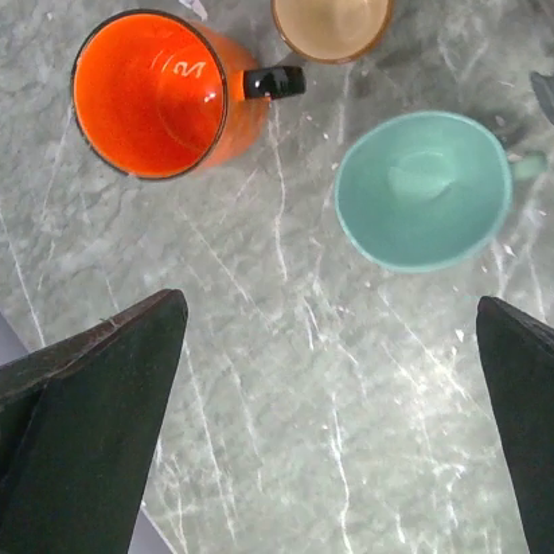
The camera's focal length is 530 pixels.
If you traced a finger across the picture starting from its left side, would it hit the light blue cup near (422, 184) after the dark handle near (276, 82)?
Yes
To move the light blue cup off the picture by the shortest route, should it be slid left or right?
Right
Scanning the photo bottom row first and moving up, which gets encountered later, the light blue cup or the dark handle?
The dark handle
